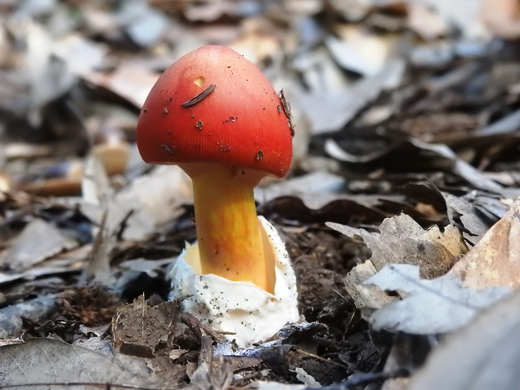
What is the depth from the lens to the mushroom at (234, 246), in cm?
42.0
